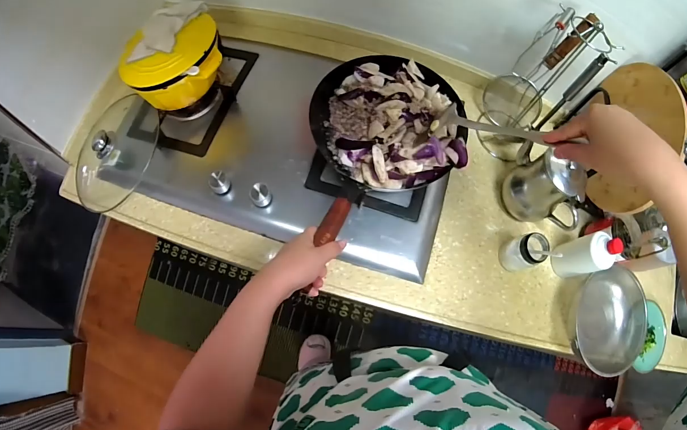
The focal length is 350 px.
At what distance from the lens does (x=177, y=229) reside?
65.2 centimetres

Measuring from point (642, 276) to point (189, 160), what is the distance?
46.92 inches

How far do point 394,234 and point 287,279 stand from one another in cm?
29.4

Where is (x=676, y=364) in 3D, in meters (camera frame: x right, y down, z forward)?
(0.961, 0.421, 0.596)

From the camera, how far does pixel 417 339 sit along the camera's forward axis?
4.680ft

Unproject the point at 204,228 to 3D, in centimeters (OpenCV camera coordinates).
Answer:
(-27.6, 2.4, 65.4)

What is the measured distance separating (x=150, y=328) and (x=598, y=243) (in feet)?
5.29

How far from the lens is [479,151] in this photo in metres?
0.74

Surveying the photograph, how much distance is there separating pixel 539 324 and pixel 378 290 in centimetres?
36.3

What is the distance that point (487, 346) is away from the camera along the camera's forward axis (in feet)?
4.61

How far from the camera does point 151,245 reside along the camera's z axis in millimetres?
1462

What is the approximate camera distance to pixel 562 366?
4.515 feet

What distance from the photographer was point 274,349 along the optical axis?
4.494 ft

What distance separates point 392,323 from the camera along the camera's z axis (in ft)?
4.71

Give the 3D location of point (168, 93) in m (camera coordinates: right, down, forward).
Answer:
(-0.332, -0.230, 0.572)

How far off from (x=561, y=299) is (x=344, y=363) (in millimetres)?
524

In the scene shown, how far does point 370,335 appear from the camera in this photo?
4.643ft

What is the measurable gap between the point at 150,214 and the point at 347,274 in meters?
0.43
